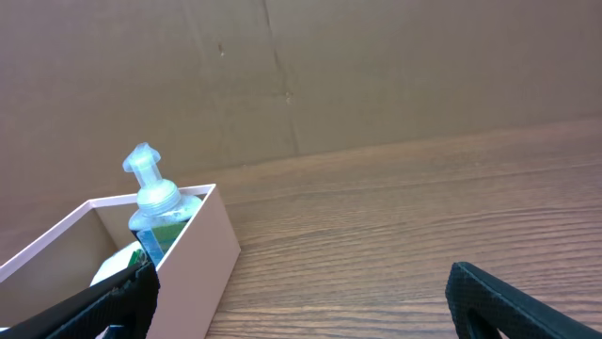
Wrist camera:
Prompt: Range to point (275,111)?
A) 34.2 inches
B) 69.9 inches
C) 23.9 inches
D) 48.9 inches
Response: C

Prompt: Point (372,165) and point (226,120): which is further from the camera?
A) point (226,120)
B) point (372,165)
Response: A

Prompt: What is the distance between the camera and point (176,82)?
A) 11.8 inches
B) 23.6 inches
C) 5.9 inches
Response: B

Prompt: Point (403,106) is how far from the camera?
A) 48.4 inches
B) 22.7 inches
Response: B

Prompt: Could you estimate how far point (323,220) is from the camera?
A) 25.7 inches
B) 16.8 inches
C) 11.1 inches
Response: B

